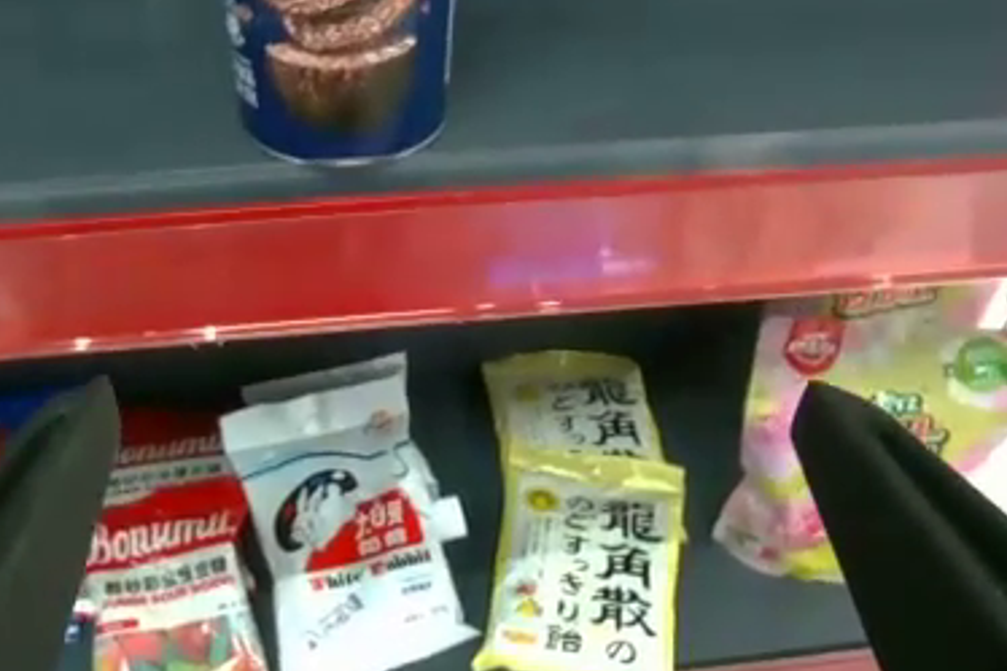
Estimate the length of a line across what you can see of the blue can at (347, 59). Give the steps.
True size ≈ 6.1 cm
Edge pixels: (235, 59), (450, 59)
Apparent size = 450 - 235 = 215 px
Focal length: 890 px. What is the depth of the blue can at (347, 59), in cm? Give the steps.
Distance = focal length × true size / apparent size = 890 × 6.1 / 215 = 25.3 cm
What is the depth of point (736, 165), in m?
0.268
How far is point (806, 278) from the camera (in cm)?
28.3
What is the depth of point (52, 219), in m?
0.254
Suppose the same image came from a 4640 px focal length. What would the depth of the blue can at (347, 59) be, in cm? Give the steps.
Distance = focal length × true size / apparent size = 4640 × 6.1 / 215 = 131.6 cm
